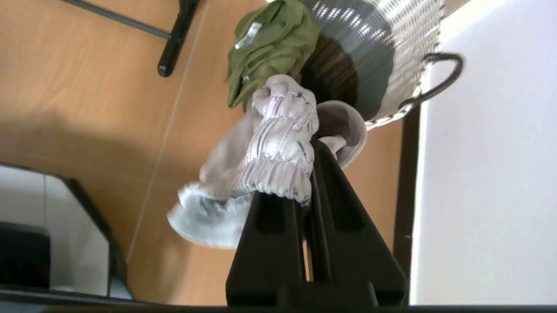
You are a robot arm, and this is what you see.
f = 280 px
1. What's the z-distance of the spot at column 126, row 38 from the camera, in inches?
Roughly 32.3 in
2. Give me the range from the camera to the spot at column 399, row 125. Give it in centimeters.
Roughly 106.6 cm
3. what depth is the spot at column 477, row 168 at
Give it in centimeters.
Roughly 81.4 cm
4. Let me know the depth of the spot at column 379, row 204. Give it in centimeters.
Roughly 99.6 cm
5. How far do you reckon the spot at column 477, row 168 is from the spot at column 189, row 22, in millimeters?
Roughly 977 mm
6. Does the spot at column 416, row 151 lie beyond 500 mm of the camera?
Yes
